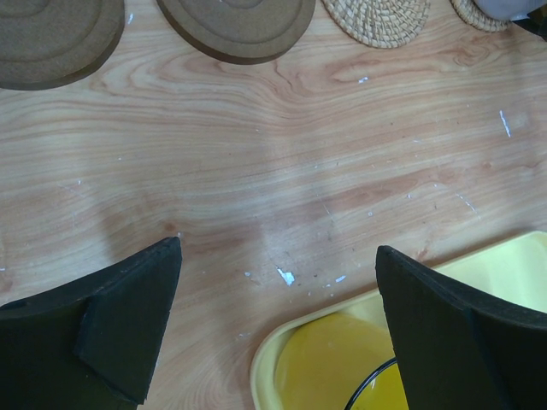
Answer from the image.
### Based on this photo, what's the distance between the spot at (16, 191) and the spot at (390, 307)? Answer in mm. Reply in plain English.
The distance is about 197 millimetres.

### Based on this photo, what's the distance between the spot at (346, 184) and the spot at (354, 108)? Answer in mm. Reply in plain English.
The distance is about 59 millimetres.

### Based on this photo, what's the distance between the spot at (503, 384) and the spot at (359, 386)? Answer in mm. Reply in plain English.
The distance is about 94 millimetres.

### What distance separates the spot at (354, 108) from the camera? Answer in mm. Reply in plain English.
It's 252 millimetres away.

